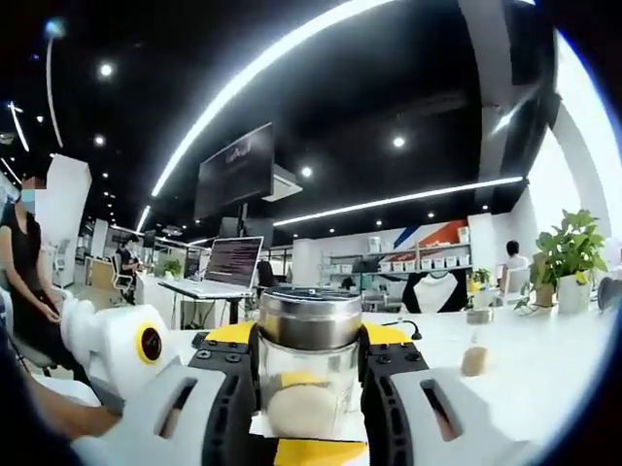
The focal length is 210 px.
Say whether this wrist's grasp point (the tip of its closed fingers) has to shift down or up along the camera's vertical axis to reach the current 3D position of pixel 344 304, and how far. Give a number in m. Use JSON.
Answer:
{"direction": "up", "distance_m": 0.023}

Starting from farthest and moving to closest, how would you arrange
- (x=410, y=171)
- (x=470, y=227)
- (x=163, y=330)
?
(x=470, y=227) → (x=410, y=171) → (x=163, y=330)

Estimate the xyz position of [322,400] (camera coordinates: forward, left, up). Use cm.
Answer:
(7.7, -0.7, -8.4)

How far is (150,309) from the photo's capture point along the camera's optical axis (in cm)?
10.3

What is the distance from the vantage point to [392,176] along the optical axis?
3598 mm

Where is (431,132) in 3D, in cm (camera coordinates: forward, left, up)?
(234.9, -178.5, 146.3)

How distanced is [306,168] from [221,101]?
5.479 feet

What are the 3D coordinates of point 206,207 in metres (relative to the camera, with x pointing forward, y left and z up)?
(0.952, 0.522, 0.129)

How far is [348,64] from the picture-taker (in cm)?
158.9

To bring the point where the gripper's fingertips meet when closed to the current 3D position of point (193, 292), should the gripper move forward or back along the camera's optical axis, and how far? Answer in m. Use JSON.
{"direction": "forward", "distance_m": 0.438}

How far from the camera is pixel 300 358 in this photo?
80mm

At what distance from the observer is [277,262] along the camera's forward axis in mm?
6132

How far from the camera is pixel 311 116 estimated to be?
7.931 feet

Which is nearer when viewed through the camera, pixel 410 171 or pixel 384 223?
pixel 410 171

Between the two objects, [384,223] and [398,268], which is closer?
[398,268]

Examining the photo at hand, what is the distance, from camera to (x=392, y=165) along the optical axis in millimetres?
3291

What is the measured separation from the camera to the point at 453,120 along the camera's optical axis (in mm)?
1997

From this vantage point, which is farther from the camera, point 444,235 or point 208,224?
point 208,224

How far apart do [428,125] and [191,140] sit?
10.522ft

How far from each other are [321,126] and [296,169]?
1.151 meters

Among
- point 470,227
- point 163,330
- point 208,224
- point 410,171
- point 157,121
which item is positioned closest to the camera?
point 163,330

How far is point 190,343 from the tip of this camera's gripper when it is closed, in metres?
0.438

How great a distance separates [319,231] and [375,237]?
1712mm

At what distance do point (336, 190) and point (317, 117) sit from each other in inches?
79.99

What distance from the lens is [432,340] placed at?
18.22 inches

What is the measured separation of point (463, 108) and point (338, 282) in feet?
16.819

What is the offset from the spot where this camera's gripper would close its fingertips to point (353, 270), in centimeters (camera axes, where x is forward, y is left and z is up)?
(397.1, -90.0, -72.3)
